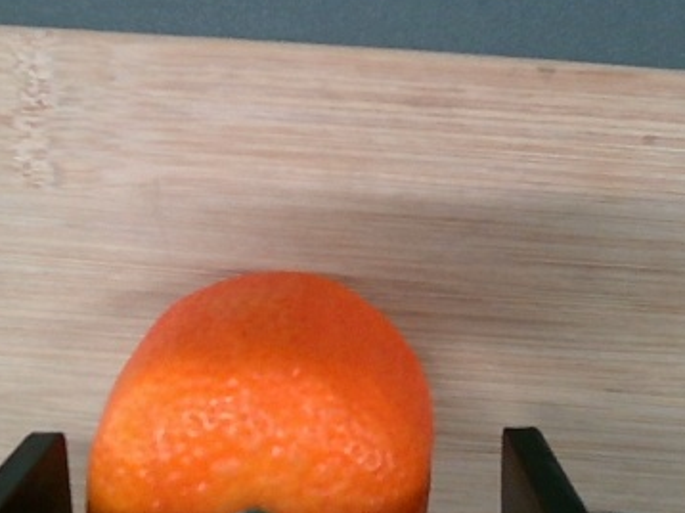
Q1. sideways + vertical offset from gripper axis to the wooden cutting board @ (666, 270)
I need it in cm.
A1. right 8.5 cm, up 4.6 cm

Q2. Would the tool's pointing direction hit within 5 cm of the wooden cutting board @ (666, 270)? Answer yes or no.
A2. no

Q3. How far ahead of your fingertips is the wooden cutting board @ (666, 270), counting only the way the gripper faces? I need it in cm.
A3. 0.5 cm

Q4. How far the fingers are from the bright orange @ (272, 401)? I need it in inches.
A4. 2.1 in

